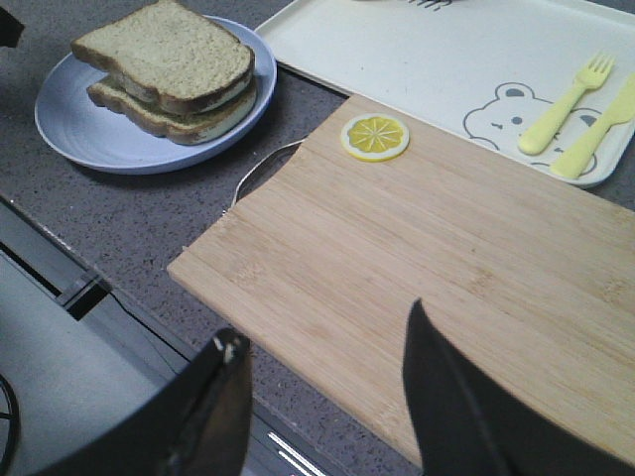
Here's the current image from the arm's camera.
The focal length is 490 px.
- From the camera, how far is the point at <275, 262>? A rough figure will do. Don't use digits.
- Thirty-five centimetres.
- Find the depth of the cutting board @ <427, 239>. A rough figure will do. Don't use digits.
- Thirty-six centimetres.
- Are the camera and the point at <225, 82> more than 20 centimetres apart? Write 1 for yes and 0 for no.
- 1
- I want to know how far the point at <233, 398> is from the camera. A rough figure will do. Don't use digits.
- Ten centimetres.
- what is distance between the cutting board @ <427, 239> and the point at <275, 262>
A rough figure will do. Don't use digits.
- Eleven centimetres.
